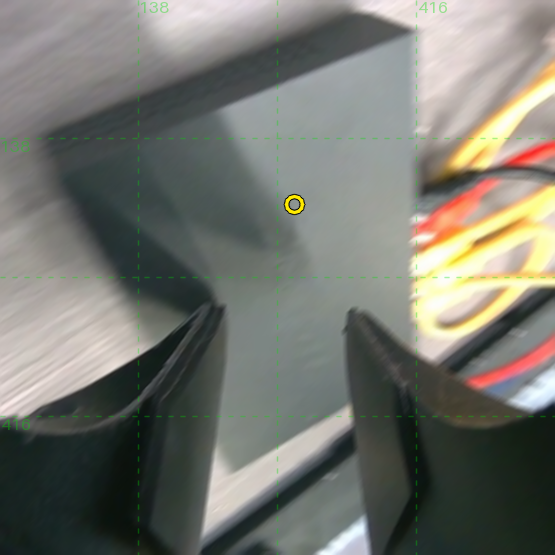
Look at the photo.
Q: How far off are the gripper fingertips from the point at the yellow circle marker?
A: Approx. 1.3 inches.
